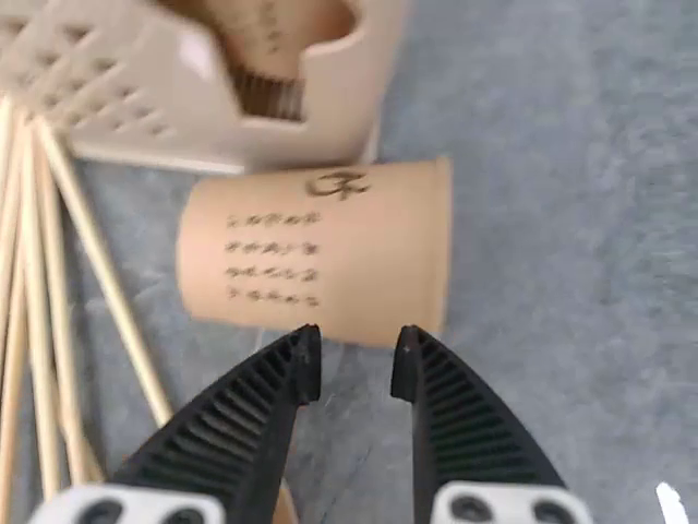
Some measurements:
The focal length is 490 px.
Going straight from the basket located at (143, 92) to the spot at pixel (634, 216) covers 8.5 in.
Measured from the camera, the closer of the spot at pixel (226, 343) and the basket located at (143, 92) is the basket located at (143, 92).
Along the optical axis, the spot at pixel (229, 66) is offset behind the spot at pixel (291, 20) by 0.9 in.
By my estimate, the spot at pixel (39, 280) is 8.3 in from the camera.
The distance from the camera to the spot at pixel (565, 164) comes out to 9.3 in.
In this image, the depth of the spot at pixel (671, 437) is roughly 8.7 in.
